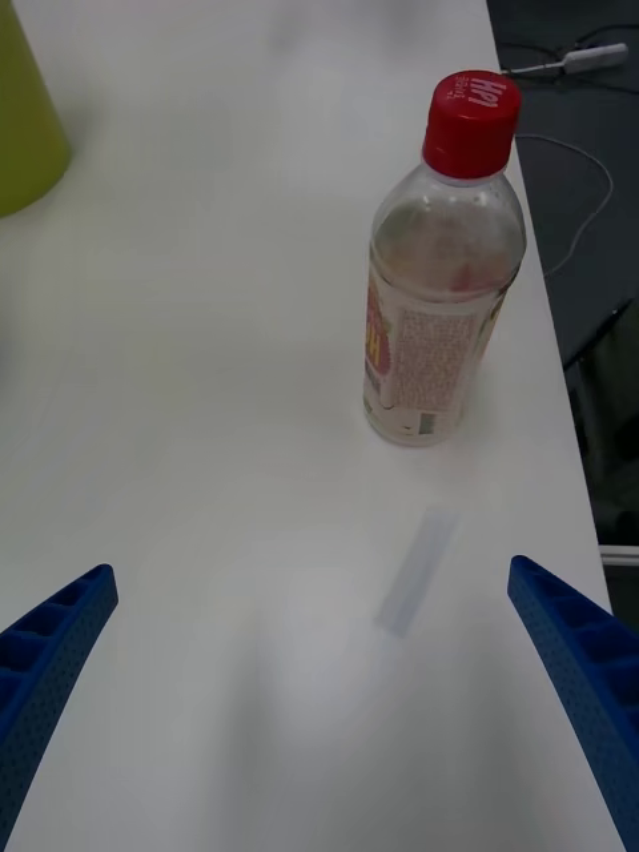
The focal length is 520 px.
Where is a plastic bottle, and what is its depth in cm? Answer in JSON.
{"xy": [441, 286], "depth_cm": 21.8}
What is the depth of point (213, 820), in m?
0.26
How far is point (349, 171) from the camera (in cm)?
47.3
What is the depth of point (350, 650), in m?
0.29
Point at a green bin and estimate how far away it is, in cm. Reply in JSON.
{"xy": [24, 121], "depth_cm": 43.7}
